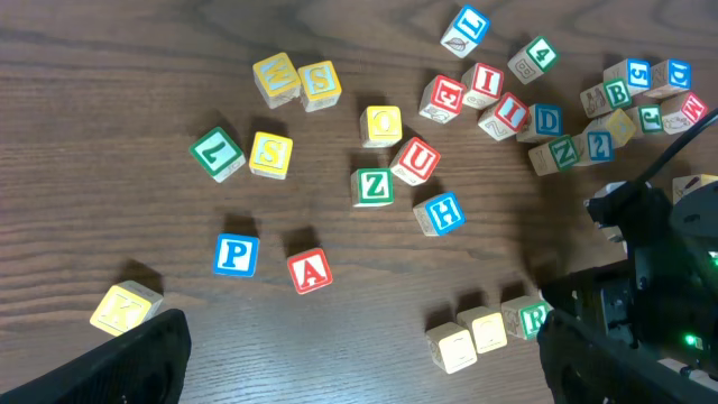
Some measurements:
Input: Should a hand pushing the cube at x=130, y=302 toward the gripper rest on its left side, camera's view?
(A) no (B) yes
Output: (B) yes
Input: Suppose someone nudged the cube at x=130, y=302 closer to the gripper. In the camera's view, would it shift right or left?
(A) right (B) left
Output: (A) right
